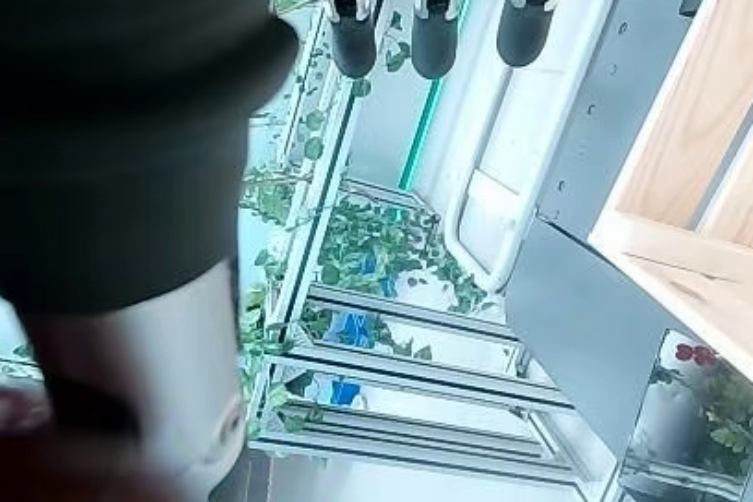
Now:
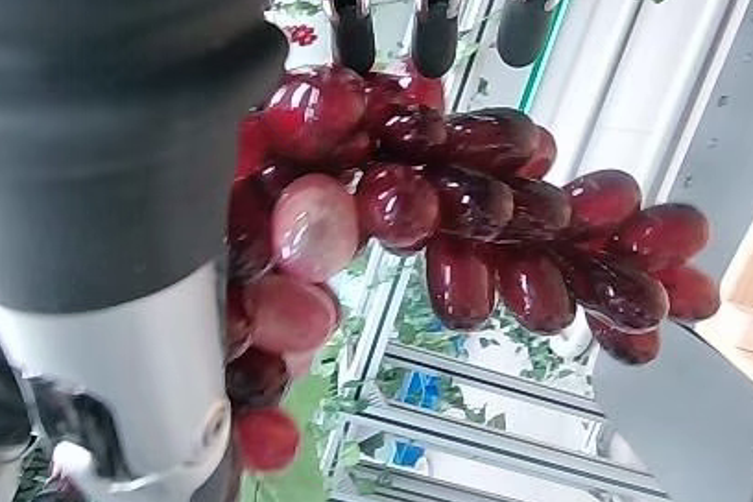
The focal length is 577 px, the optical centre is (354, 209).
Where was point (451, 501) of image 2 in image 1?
[381, 430]
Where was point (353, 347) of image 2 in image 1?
[277, 292]
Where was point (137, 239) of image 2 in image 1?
on the gripper
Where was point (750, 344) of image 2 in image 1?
[634, 249]
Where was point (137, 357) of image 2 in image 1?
on the gripper
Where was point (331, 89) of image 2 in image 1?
moved
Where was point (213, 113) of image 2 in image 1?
on the gripper
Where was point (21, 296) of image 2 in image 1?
on the gripper
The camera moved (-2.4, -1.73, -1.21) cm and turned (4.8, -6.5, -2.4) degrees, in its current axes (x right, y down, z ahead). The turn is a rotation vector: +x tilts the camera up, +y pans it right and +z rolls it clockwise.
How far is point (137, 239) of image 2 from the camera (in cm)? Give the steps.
In image 1: it moves with the camera, so can't triangulate
Depth by eye ≈ 7.0 cm
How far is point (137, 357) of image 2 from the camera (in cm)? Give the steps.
In image 1: it moves with the camera, so can't triangulate
Depth by eye ≈ 8.1 cm
